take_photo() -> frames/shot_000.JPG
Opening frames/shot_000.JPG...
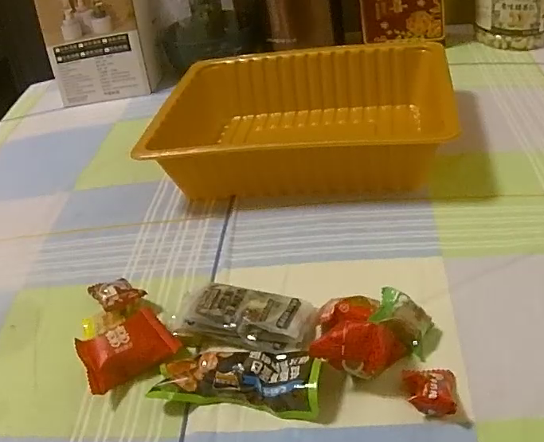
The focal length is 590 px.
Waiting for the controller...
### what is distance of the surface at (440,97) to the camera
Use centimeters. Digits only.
49.3

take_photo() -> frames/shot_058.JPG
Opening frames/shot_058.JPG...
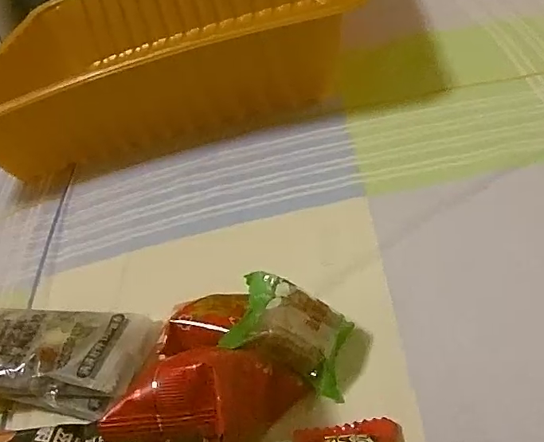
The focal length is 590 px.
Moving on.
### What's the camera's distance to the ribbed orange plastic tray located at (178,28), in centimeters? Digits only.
46.3

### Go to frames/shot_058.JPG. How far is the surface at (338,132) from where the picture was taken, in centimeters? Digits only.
30.0

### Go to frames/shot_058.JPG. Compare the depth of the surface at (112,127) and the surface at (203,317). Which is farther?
surface at (112,127)

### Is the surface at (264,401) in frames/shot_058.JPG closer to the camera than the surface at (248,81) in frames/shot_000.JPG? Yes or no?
Yes.

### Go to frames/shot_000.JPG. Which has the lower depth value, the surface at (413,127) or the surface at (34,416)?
surface at (34,416)

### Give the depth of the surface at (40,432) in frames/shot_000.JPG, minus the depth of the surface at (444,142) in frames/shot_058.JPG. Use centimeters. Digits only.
8.6

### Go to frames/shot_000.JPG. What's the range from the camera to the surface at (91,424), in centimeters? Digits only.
35.5

